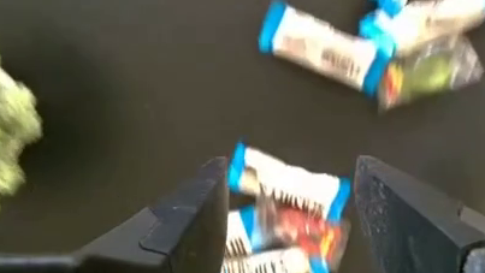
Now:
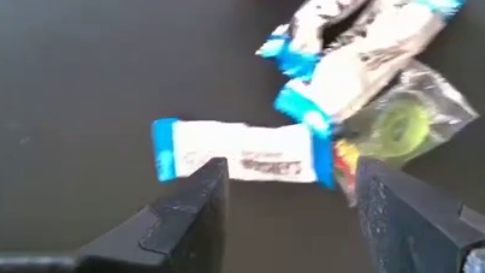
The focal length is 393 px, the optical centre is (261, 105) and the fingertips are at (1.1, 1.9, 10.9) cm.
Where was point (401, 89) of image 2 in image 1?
[444, 49]
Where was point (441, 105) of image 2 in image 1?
[463, 65]
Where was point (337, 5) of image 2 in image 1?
out of view
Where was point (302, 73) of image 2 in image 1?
[390, 12]
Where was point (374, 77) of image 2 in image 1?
[432, 32]
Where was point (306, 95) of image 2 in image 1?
[385, 26]
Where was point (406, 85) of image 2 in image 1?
[449, 48]
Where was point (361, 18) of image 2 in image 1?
out of view
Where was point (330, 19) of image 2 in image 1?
out of view
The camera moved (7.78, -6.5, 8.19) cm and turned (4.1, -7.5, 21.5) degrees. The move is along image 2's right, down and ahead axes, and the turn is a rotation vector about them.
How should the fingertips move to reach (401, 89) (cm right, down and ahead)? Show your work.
In image 1: (444, 49)
Lens distortion: small
With the camera's turn undone = (444, 49) rotated by (-4.1, 7.5, -21.5) degrees = (476, -2)
Parallax in y = -2 - 89 = -91 px
Pixels from centre = -2 - 105 = -107 px
Depth = (focal length * move down - pixels from centre * move ahead) / parallax = (393 * (-6.5) - (-107) * 8.19) / (-91) = (-2554.5 - (-876.33)) / (-91) = -1678.17 / (-91) = 18.4 cm
Right of the camera = (x - centre x) * depth / focal length = (401 - 261) * 18.4 / 393 = 6.6 cm
Down from the camera = (y - centre y) * depth / focal length = (89 - 105) * 18.4 / 393 = -0.7 cm
Offset = (right, down, depth) - fingertips = (6.6, -0.7, 18.4) - (1.1, 1.9, 10.9) = (5.5, -2.6, 7.5) cm
Would the fingertips close on that exact spot? no
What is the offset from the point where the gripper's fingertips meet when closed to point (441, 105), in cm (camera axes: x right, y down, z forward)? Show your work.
In image 1: (463, 65)
Lens distortion: small
With the camera's turn undone = (463, 65) rotated by (-4.1, 7.5, -21.5) degrees = (503, 5)
Parallax in y = 5 - 105 = -100 px
Pixels from centre = 5 - 105 = -100 px
Depth = (focal length * move down - pixels from centre * move ahead) / parallax = (393 * (-6.5) - (-100) * 8.19) / (-100) = (-2554.5 - (-819)) / (-100) = -1735.5 / (-100) = 17.4 cm
Right of the camera = (x - centre x) * depth / focal length = (441 - 261) * 17.4 / 393 = 8.0 cm
Down from the camera = (y - centre y) * depth / focal length = (105 - 105) * 17.4 / 393 = 0.0 cm
Offset = (right, down, depth) - fingertips = (8.0, 0.0, 17.4) - (1.1, 1.9, 10.9) = (6.9, -1.9, 6.5) cm
Would the fingertips close on that exact spot? no
